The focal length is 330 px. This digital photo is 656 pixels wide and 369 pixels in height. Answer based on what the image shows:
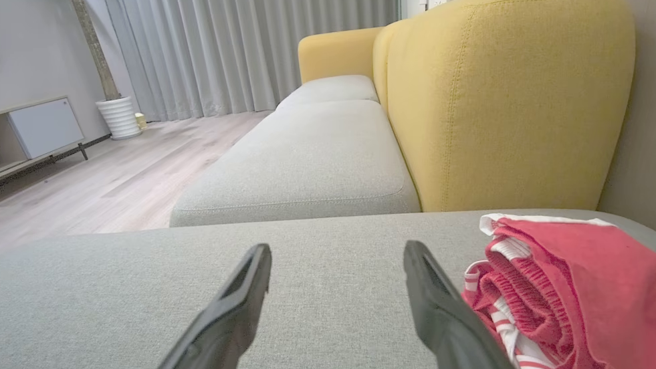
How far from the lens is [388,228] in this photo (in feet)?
1.52

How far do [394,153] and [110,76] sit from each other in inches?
134.08

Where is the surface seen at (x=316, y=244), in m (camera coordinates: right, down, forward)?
(-0.015, 0.080, 0.432)

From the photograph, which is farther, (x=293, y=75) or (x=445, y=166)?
(x=293, y=75)

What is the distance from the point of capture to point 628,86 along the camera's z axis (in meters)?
0.51

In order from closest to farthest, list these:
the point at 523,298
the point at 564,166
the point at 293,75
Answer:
the point at 523,298 → the point at 564,166 → the point at 293,75

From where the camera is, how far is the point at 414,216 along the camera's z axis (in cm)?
50.3

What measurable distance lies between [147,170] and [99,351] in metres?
2.19

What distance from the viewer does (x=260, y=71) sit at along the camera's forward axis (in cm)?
377.9

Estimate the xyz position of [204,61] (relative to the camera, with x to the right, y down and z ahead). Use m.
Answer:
(-1.351, -1.345, 3.814)

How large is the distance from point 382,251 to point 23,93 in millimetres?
3377

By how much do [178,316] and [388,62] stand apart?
1.38 meters

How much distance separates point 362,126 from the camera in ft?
3.66

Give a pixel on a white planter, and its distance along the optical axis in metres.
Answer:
(120, 115), 3.300 metres

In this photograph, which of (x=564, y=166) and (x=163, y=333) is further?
(x=564, y=166)

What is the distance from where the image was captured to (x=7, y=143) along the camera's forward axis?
2183mm

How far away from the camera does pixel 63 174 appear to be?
7.924 feet

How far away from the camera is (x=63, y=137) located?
97.68 inches
